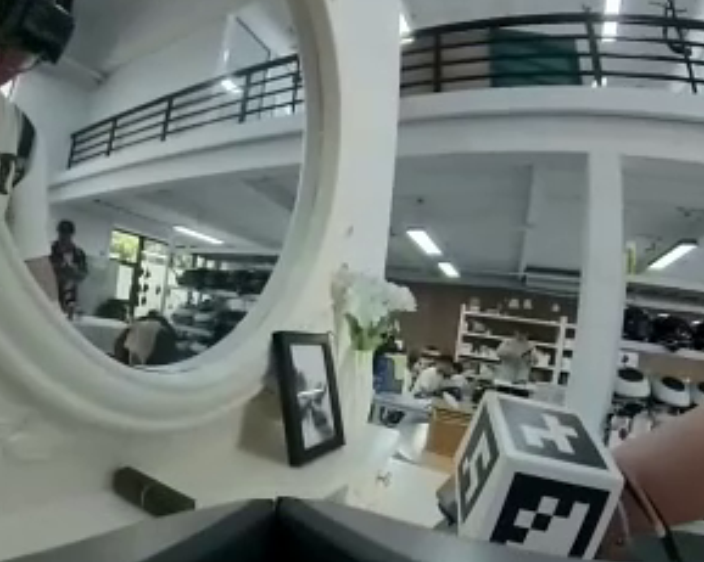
which is nearer, the surface at x=585, y=346 or the surface at x=325, y=74
a) the surface at x=325, y=74
b) the surface at x=585, y=346
a
What's the depth of the surface at x=74, y=453 in this frame?
a) 14.4 cm
b) 10.2 cm
c) 20.2 cm
d) 28.4 cm
c
Can you tell how far the surface at x=556, y=100 is from the camera?
a) 120.2 cm
b) 251.0 cm
b
Which is at less depth: the surface at x=539, y=23 or the surface at x=327, y=220?
a) the surface at x=539, y=23
b) the surface at x=327, y=220
b
I'd like the distance from the camera to the surface at x=283, y=298.
a) 83.8 cm
b) 47.6 cm
b
